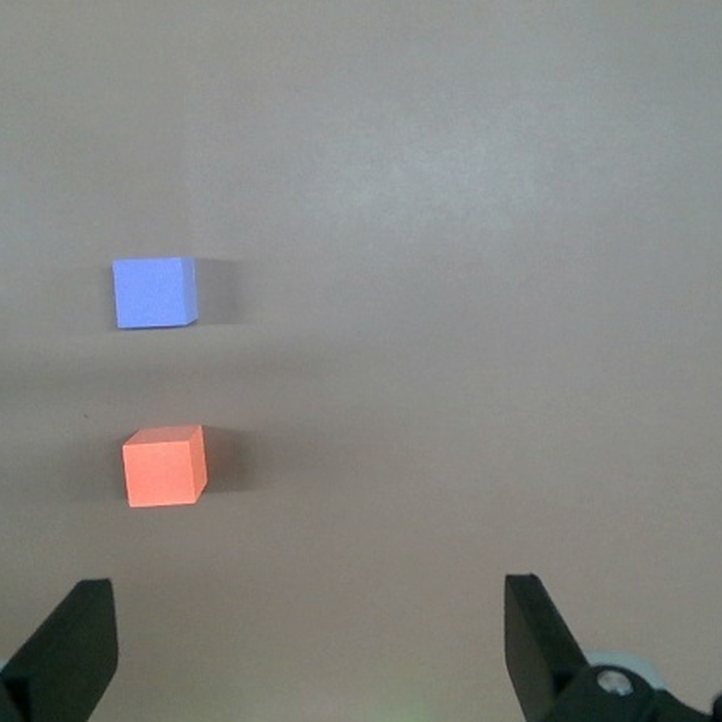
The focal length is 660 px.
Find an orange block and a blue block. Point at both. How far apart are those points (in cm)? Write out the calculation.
Orange block: at (163, 456), depth ~ 60.4 cm
Blue block: at (154, 289), depth ~ 58.1 cm
Difference across the image ~ 15.1 cm
Depth difference = 60.4 - 58.1 = 2.3 cm
Total distance = sqrt(difference across the image**2 + depth difference**2) = sqrt(15.1**2 + 2.3**2) = 15.3 cm
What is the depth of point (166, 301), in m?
0.583
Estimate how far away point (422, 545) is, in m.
0.687
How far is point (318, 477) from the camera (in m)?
0.674
